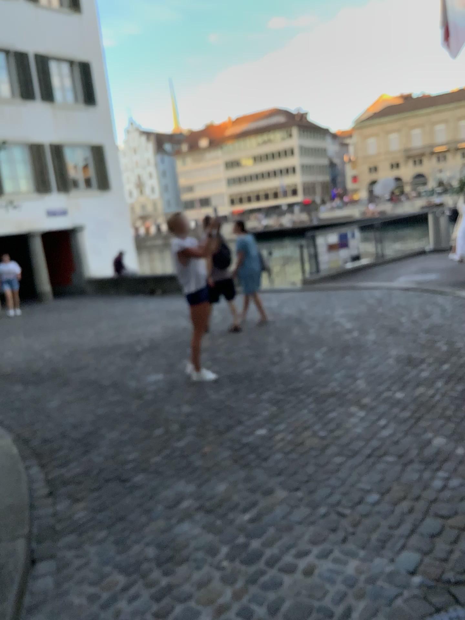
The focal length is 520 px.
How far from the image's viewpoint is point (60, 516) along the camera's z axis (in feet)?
9.70

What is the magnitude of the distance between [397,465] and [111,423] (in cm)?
236

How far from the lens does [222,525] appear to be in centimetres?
262

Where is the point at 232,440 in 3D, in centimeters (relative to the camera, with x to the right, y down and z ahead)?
(1, 97, 370)

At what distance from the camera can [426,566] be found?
2143mm

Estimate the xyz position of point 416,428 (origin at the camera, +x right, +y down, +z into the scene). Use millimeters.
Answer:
(1254, 850, 3555)

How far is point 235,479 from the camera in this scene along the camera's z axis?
3.11 metres

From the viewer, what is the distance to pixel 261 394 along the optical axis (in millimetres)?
4672

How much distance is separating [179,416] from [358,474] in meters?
1.79

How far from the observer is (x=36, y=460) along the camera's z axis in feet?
12.5

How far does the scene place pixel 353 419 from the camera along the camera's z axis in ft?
12.6

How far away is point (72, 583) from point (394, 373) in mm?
3375

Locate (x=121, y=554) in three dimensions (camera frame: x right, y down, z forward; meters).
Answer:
(-0.52, 1.19, 2.49)

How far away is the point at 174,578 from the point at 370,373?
3.10 m

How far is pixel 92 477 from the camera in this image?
3410mm

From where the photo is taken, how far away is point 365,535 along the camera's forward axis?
2398 mm
